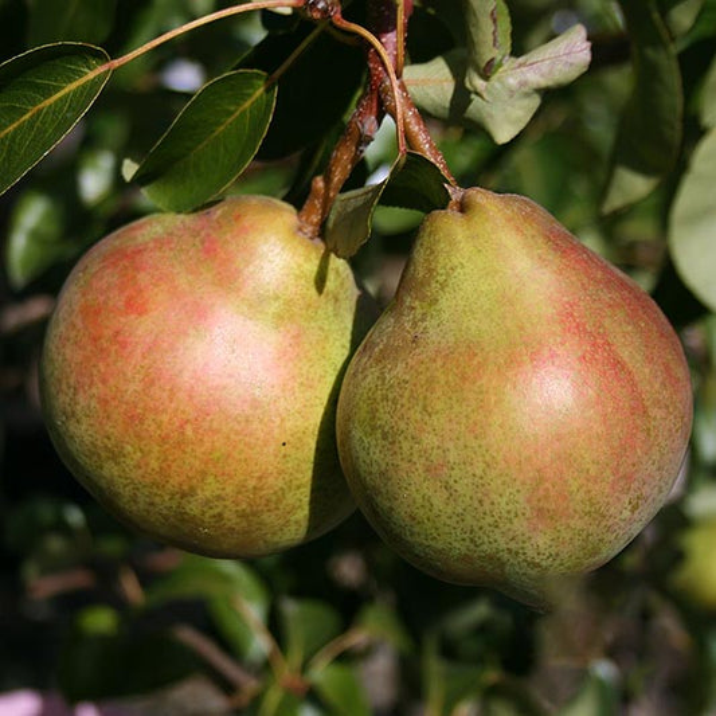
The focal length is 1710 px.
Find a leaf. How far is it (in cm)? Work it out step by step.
Position in the image: (501, 87)
Edges: (417, 104), (589, 62)
Size in the image = sqrt((589 - 417)^2 + (104 - 62)^2) = 177 px
Actual size: about 4.0 cm
Distance = focal length * actual size / size in the image = 1710 * 4.0 / 177 = 38.6 cm
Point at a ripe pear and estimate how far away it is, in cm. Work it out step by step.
Position in the image: (511, 403)
Edges: (511, 198), (519, 597)
Size in the image = sqrt((519 - 511)^2 + (597 - 198)^2) = 399 px
Actual size: about 8.3 cm
Distance = focal length * actual size / size in the image = 1710 * 8.3 / 399 = 35.6 cm
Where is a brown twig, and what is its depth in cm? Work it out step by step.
Position in the image: (341, 161)
Edges: (304, 233), (376, 86)
Size in the image = sqrt((376 - 304)^2 + (233 - 86)^2) = 164 px
Actual size: about 3.7 cm
Distance = focal length * actual size / size in the image = 1710 * 3.7 / 164 = 38.6 cm
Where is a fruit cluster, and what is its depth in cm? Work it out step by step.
Position in the image: (391, 405)
Edges: (42, 362), (687, 421)
Size in the image = sqrt((687 - 42)^2 + (421 - 362)^2) = 648 px
Actual size: about 14.1 cm
Distance = focal length * actual size / size in the image = 1710 * 14.1 / 648 = 37.2 cm
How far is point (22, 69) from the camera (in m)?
0.37
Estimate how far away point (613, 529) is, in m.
0.36
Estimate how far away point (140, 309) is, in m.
0.38
